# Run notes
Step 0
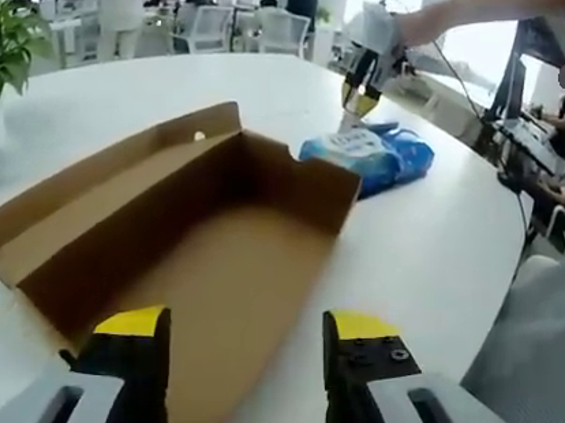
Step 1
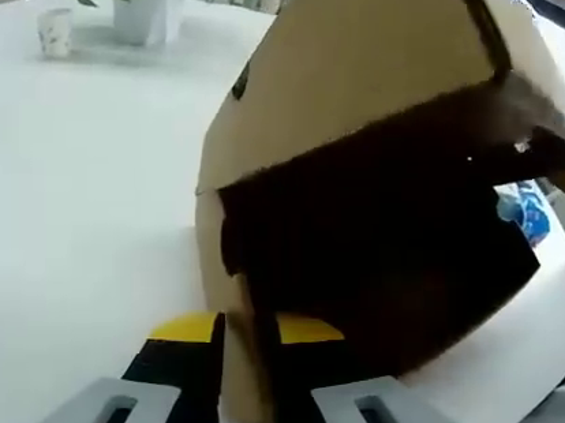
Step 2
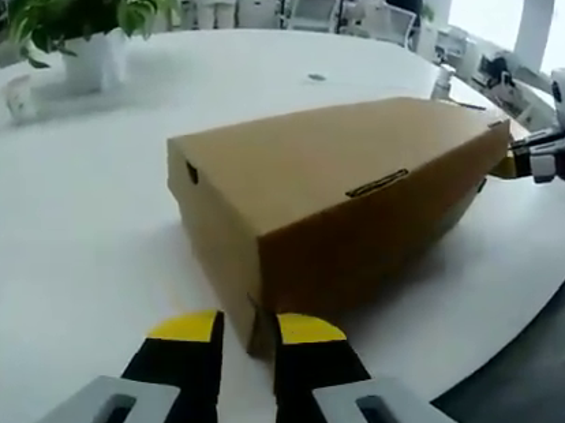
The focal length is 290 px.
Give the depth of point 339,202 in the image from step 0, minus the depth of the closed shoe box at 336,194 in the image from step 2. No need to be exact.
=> 20 cm
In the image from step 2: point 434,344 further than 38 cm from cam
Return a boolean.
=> False
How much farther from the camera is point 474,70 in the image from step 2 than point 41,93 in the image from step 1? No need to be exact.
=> 332 cm
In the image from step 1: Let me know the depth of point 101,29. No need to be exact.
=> 45 cm
